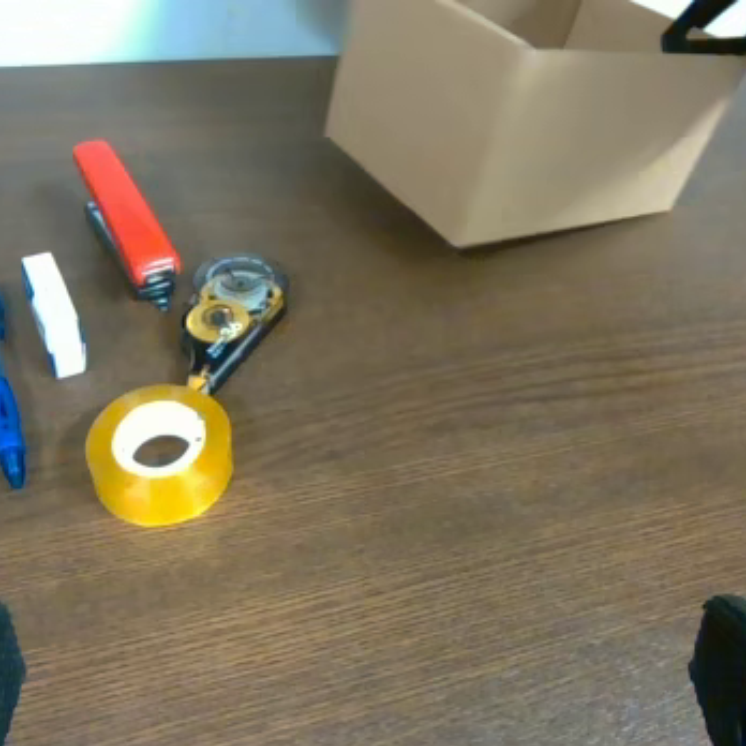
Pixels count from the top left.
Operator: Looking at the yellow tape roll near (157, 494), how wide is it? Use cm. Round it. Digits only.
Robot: 5
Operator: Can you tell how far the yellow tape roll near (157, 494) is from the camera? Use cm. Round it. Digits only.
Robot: 25
